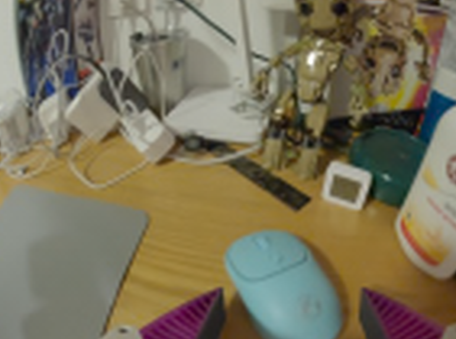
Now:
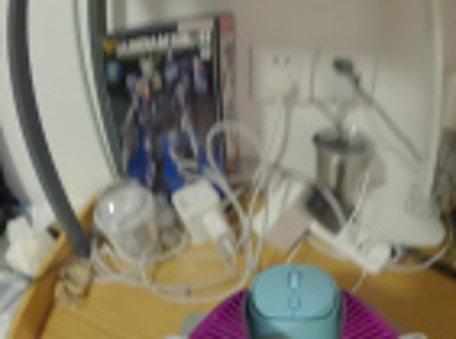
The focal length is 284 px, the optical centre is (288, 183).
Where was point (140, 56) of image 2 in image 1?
[34, 0]
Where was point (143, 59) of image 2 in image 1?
[35, 1]
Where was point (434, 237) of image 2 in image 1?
[247, 131]
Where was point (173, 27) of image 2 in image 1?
out of view
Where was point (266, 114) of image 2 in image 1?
[117, 28]
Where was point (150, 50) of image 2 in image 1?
out of view
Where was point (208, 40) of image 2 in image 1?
out of view
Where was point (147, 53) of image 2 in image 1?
out of view
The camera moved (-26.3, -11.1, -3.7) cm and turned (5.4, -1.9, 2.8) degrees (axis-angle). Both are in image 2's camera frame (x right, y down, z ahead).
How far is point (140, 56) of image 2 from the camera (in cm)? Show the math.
In image 1: (34, 0)
Lens distortion: too large to triangulate
Depth by eye ≈ 31.3 cm
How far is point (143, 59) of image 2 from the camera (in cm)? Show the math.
In image 1: (35, 1)
Lens distortion: too large to triangulate
Depth by eye ≈ 31.6 cm
